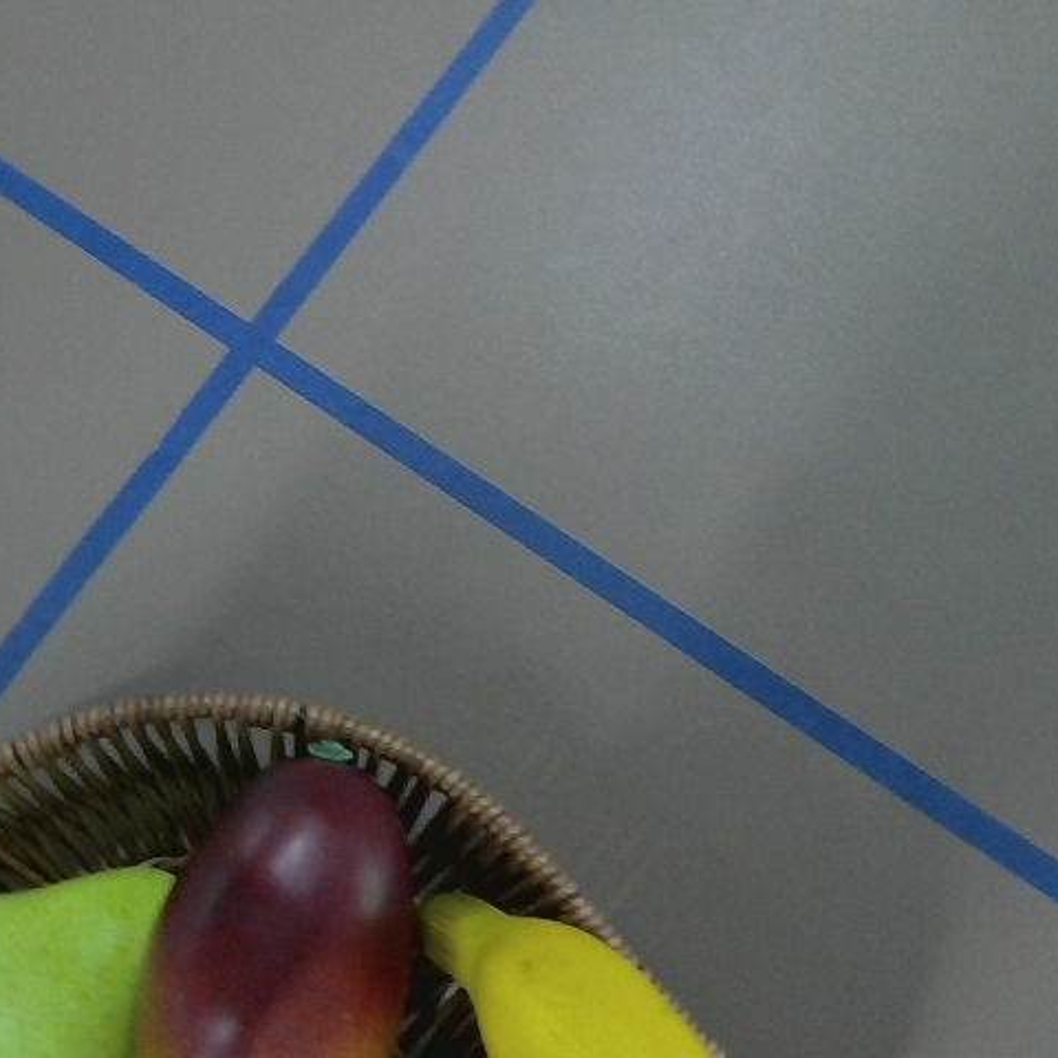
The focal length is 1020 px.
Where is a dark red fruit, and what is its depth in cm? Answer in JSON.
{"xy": [285, 935], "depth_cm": 21.7}
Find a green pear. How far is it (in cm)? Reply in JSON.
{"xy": [9, 975], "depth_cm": 23.2}
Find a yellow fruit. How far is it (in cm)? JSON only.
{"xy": [554, 992], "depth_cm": 20.1}
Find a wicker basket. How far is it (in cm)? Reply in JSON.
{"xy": [122, 783], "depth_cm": 27.6}
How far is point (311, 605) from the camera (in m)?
0.306
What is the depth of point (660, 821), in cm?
29.2
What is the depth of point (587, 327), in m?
0.318
